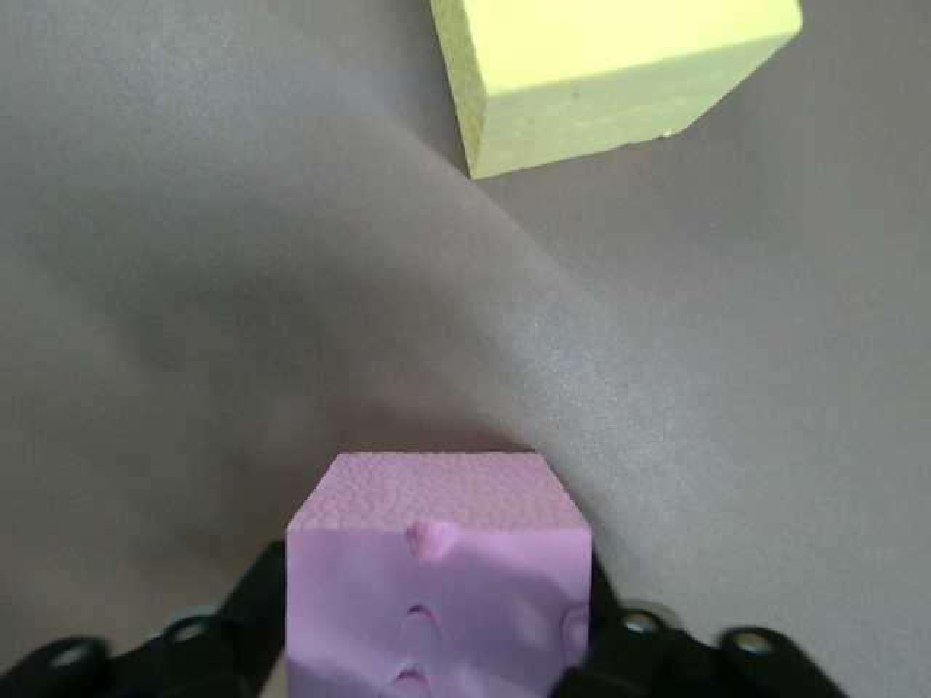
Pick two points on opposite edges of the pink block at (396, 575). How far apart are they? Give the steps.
True size ≈ 5.9 cm
Endpoints: (288, 575), (589, 575)
Size in the image = 589 - 288 = 301 px
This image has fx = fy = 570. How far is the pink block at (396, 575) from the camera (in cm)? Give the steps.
Depth = focal length × true size / size in the image = 570 × 5.9 / 301 = 11.2 cm
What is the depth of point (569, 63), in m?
0.11
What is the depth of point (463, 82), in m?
0.13
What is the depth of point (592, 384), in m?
0.17
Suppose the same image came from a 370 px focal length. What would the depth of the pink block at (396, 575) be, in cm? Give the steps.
Depth = focal length × true size / size in the image = 370 × 5.9 / 301 = 7.3 cm
